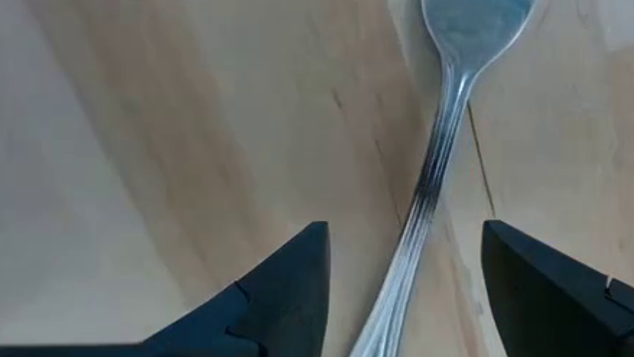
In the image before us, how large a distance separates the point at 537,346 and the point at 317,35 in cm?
8.0

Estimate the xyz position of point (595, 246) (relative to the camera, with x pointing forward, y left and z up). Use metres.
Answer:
(0.116, -0.074, -0.018)

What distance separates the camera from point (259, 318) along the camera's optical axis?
6.5 cm

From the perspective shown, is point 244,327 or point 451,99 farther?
point 451,99

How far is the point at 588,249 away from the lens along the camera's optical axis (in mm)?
117

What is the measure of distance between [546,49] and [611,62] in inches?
0.62

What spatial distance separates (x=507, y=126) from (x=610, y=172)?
1.13 inches

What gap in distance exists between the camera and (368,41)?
110 millimetres

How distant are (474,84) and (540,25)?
2.0 cm

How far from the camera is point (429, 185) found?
12.1cm

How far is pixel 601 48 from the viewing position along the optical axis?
10.0 centimetres

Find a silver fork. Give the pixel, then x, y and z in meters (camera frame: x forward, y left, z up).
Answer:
[470,10], at (0.103, -0.035, 0.039)

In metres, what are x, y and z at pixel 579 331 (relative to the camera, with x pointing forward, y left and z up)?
(0.063, -0.038, -0.022)

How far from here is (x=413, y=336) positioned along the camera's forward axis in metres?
0.15

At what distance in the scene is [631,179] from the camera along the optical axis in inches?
4.28

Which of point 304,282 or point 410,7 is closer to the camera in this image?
point 304,282

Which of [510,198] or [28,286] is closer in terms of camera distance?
[510,198]

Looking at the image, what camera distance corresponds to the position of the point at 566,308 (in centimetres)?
6.7
